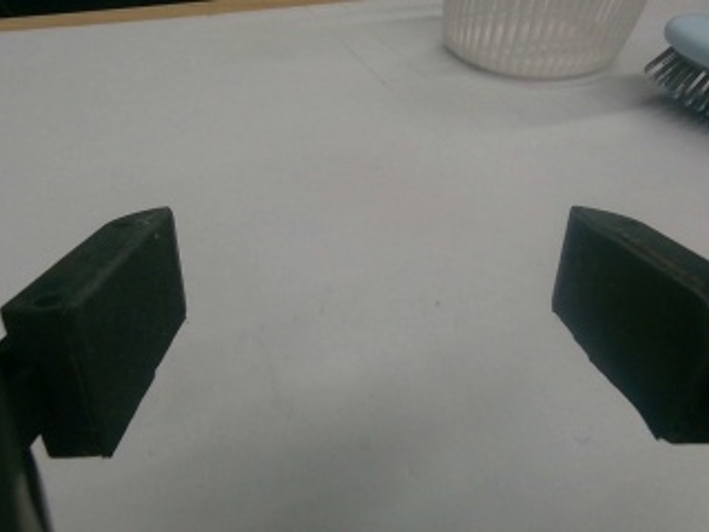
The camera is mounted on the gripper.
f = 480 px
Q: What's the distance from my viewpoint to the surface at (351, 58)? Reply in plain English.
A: 32.7 cm.
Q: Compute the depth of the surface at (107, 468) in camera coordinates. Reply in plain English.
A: 12.9 cm, roughly.
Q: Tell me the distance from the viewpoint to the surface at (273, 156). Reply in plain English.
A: Its depth is about 23.9 cm.
